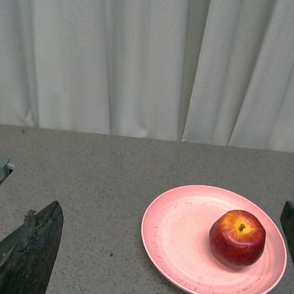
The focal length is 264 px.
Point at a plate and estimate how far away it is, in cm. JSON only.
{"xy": [178, 230], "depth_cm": 45.5}
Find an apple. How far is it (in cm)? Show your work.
Position in the image: (237, 239)
Opposite edges: (215, 257), (259, 222)
Size in the image = √((259 − 215)² + (257 − 222)²) = 56 px
Actual size ≈ 8.2 cm
Depth = focal length × actual size ÷ size in the image = 264 × 8.2 ÷ 56 = 38.7 cm
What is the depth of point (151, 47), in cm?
60.6
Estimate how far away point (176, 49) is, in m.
0.599
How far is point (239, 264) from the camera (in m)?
0.365
